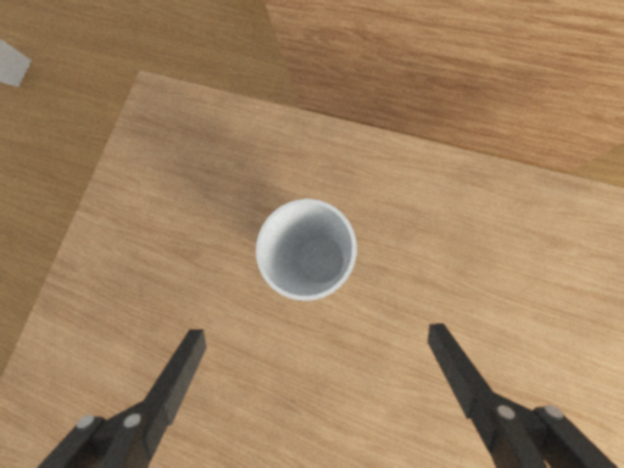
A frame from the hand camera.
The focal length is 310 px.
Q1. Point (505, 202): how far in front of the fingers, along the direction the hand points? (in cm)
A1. 19.7

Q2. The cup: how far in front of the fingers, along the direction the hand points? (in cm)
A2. 19.8

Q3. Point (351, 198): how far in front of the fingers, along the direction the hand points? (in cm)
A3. 22.5

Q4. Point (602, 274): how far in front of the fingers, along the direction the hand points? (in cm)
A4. 14.8

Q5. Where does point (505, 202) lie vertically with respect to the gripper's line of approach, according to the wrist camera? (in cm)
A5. up by 1.3

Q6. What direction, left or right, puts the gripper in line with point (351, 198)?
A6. right

